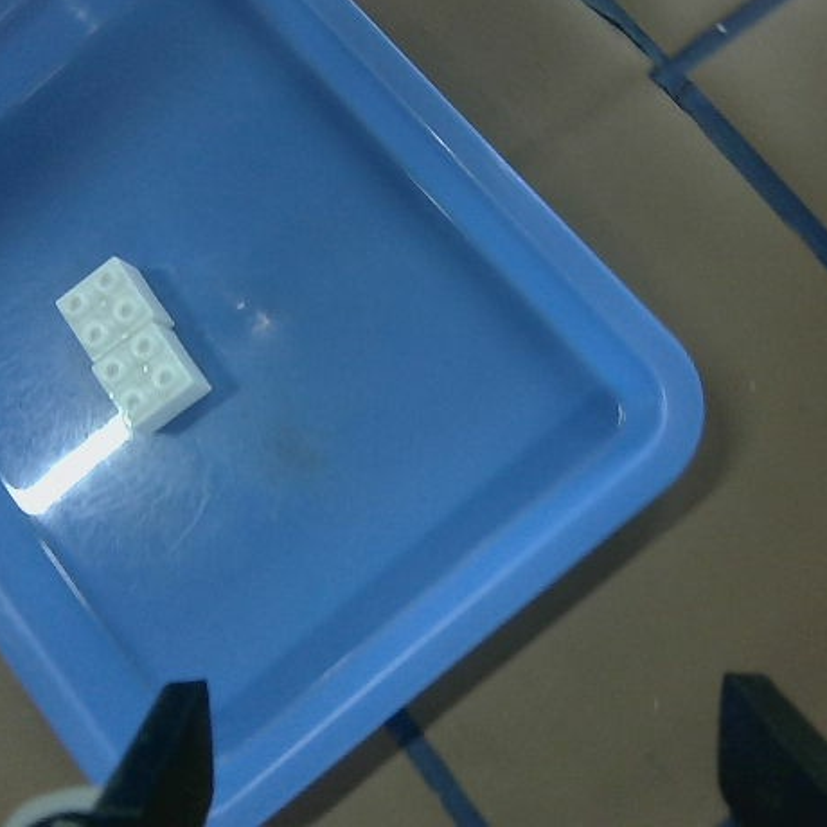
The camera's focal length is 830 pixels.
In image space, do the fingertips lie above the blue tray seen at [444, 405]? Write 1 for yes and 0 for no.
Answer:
0
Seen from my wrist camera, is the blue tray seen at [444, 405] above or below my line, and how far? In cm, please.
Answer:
up 3.9 centimetres
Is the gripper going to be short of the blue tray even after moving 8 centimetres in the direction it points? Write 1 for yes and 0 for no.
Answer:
1
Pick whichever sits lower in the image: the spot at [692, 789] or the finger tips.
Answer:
the spot at [692, 789]
